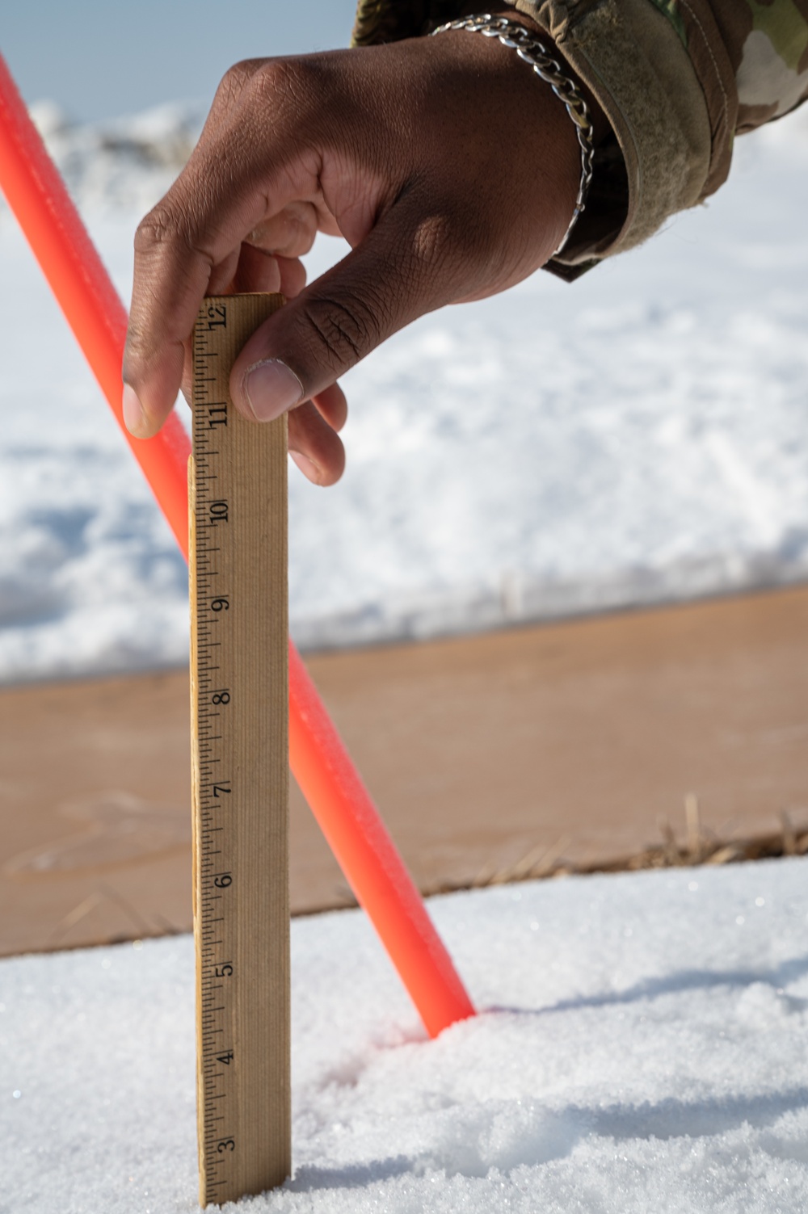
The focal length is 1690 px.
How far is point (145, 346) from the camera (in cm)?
43.4
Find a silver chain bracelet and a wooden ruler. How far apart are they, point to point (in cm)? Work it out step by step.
Silver chain bracelet: at (549, 77), depth: about 47.2 cm
Wooden ruler: at (239, 762), depth: about 44.7 cm
Difference across the image: about 20.7 cm
Depth difference = 47.2 - 44.7 = 2.5 cm
Straight-line distance = sqrt(difference across the image^2 + depth difference^2) = sqrt(20.7^2 + 2.5^2) = 20.9 cm
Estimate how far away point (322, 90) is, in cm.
43.9
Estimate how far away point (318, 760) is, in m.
0.53
